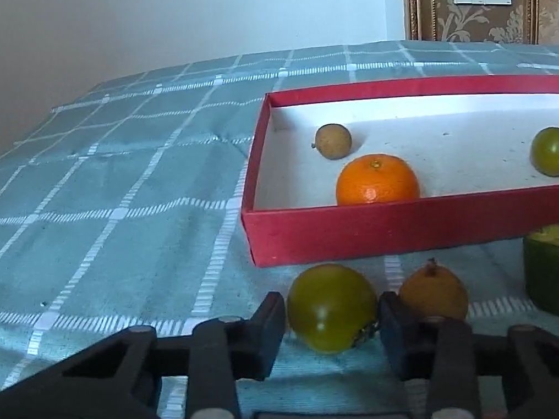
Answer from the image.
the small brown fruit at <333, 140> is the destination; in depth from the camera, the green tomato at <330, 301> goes farther
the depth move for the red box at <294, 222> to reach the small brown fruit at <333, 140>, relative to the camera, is farther
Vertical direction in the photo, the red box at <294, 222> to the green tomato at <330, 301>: down.
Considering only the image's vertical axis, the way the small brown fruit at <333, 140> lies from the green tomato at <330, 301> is up.
